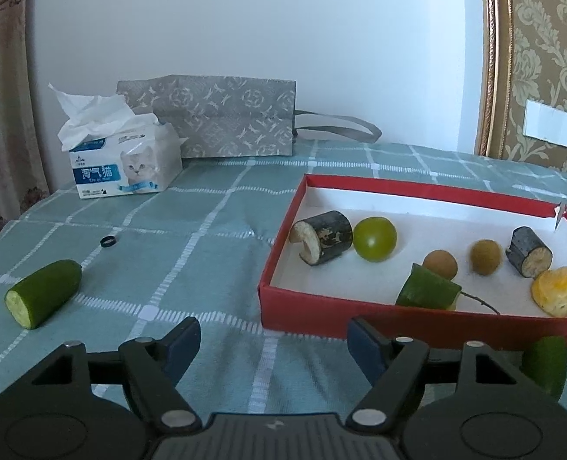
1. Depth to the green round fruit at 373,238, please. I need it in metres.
It's about 0.234 m away.
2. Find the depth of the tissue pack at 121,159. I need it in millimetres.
Around 358 mm.
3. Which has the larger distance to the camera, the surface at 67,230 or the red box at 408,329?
The surface at 67,230.
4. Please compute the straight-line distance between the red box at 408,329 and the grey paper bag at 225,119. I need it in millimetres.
About 412 mm.
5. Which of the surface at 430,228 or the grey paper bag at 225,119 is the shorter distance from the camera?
That's the surface at 430,228.
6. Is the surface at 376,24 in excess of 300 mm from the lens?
yes
